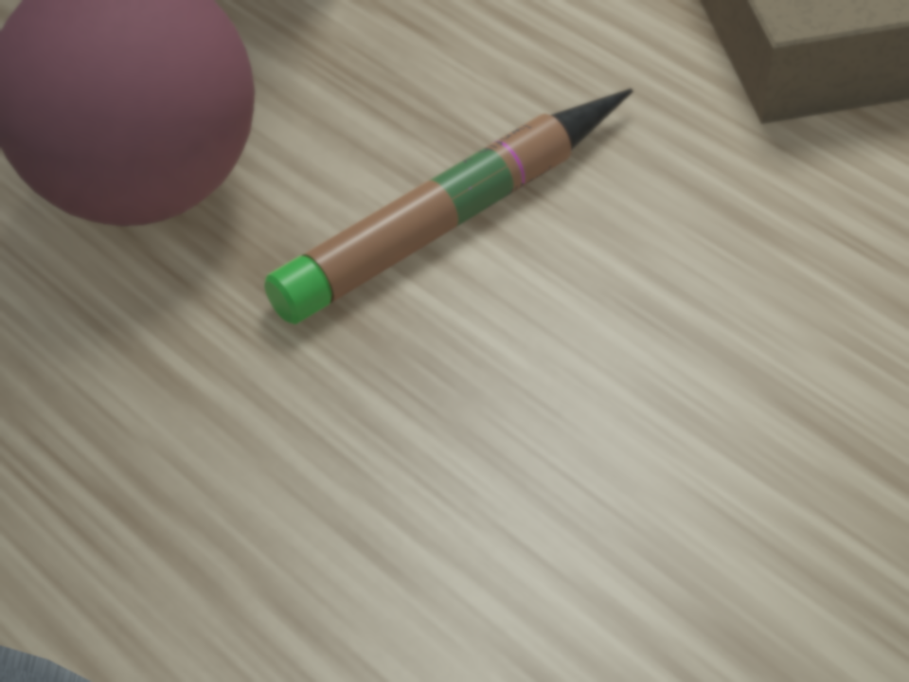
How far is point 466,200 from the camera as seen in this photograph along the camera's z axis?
1.151ft

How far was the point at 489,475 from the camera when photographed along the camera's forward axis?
314 mm

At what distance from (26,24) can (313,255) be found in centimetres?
7.5

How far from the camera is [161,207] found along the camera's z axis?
1.111ft

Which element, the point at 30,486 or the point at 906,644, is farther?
the point at 30,486

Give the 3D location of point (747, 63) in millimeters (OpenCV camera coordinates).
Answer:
(69, -65, 378)

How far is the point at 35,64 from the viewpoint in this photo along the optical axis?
1.056ft

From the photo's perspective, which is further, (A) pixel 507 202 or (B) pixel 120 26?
(A) pixel 507 202

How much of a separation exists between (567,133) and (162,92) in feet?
0.308

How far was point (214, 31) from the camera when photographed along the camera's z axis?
0.333 meters

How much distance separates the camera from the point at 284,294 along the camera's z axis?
33.2 centimetres

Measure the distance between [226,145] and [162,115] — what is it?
1.9cm

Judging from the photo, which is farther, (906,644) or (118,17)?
(118,17)

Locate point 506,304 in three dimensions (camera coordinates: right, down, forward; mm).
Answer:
(11, -8, 343)

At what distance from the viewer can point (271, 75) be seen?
39.4 centimetres

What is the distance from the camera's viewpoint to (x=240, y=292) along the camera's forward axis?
34.7 centimetres

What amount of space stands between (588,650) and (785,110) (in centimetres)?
14.9
